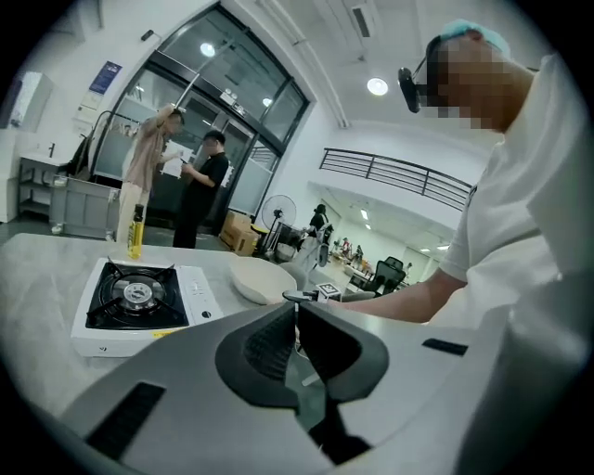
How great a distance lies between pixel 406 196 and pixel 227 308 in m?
3.933

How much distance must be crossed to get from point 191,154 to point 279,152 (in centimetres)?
216.5

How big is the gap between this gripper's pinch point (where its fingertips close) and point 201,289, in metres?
0.368

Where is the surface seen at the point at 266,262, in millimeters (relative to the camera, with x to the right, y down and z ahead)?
(-155, 139, 733)

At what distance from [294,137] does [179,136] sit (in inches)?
107.20

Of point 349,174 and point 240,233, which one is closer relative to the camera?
point 240,233

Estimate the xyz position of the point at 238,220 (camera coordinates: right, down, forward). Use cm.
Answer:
(-113.1, -31.8, 266.4)

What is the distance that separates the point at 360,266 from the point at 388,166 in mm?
4009

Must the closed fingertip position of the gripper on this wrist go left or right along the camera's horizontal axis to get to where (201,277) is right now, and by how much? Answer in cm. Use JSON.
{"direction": "left", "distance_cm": 30.8}

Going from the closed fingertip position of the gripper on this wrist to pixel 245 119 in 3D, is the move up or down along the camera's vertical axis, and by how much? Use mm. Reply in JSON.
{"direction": "up", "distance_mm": 2429}

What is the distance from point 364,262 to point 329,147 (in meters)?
4.582

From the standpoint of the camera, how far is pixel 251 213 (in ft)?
11.491

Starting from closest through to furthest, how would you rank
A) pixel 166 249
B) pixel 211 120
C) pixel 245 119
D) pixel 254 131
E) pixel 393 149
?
pixel 166 249
pixel 211 120
pixel 245 119
pixel 254 131
pixel 393 149

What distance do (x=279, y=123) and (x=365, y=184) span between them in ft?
8.977

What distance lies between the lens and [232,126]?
86.82 inches

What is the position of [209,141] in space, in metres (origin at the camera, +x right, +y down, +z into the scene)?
(-0.931, -1.025, 1.196)

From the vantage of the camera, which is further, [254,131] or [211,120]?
[254,131]

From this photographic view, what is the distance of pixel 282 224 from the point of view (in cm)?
345.1

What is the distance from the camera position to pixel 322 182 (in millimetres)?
4021

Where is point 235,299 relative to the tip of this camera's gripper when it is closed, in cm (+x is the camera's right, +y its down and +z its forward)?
(-23.7, 18.5, 36.9)

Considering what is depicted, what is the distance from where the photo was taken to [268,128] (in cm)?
287.6

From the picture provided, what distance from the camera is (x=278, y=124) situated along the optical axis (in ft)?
9.935

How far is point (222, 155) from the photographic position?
1296 millimetres

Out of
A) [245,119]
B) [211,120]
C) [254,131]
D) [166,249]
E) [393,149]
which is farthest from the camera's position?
[393,149]

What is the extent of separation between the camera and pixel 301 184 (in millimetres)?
4001

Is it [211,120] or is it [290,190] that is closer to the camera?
[211,120]

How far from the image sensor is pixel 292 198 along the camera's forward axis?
3968 mm
